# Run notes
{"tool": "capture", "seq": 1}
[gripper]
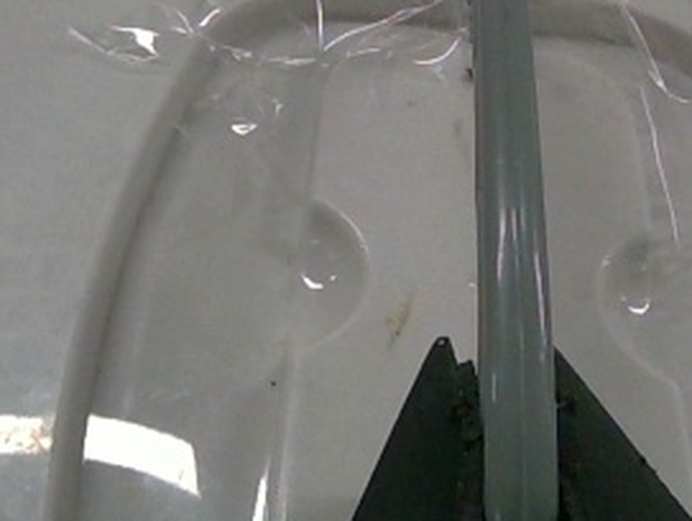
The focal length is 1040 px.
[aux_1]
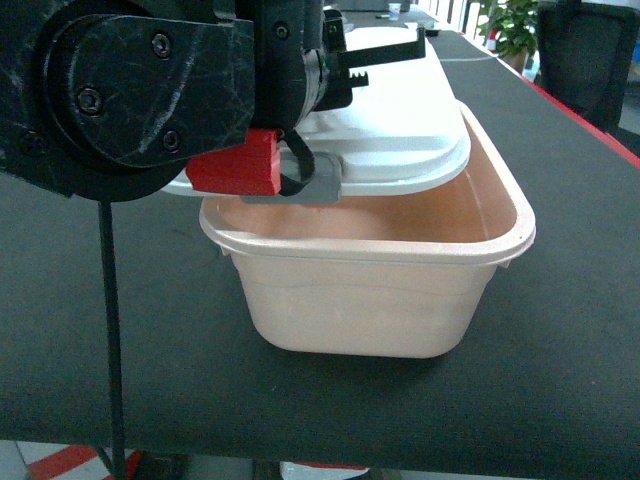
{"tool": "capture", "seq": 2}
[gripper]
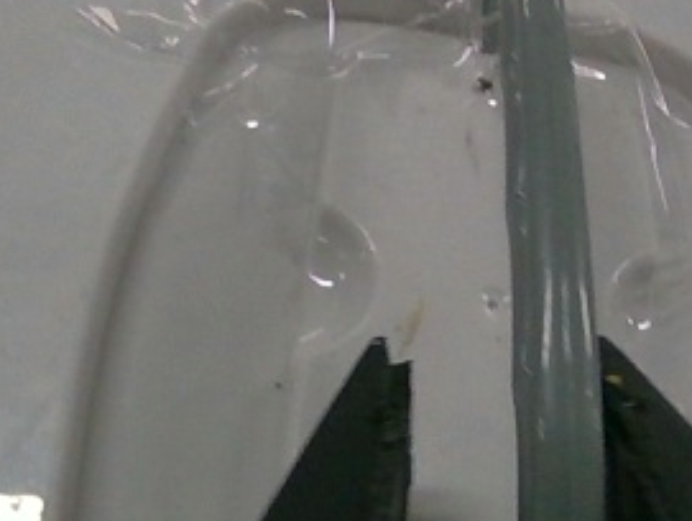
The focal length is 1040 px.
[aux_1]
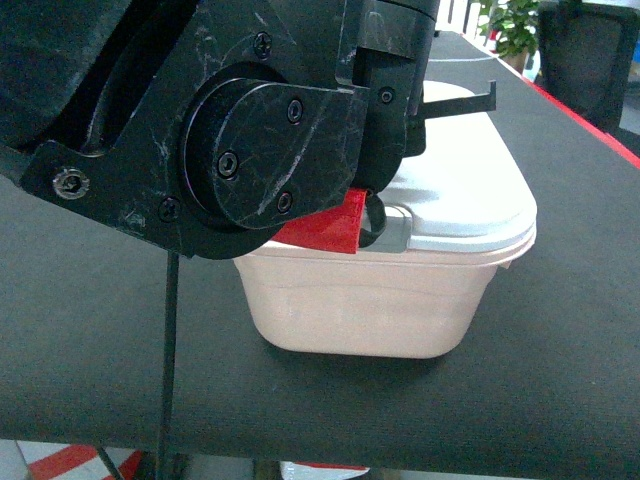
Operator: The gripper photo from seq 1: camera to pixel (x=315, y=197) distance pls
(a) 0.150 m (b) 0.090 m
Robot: a
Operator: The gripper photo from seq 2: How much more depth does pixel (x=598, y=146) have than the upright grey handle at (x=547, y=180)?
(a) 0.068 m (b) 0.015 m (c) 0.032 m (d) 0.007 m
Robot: a
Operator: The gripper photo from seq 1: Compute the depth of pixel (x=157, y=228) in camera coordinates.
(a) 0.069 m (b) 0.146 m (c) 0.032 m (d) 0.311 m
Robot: b
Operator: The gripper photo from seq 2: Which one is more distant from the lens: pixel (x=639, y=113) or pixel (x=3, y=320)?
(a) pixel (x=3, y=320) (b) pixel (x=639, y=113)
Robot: b
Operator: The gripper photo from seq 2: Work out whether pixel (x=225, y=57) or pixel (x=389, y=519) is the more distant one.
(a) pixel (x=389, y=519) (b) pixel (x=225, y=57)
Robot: b
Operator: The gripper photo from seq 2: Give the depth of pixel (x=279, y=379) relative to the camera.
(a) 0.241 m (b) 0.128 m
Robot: b
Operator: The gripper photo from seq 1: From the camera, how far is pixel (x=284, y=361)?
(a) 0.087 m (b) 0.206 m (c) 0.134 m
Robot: c
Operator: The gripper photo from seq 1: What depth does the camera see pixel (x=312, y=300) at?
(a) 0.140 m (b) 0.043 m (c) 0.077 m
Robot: a
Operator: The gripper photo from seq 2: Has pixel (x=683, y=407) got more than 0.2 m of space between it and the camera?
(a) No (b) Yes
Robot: a
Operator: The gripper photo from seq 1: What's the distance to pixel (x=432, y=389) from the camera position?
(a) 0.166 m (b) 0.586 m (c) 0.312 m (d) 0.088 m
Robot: d
